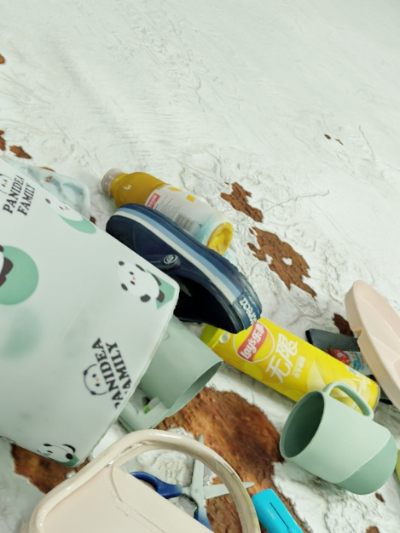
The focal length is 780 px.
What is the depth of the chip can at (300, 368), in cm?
92.3
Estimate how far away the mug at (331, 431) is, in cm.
86.5
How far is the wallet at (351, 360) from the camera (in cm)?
103.2
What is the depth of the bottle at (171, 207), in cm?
99.0
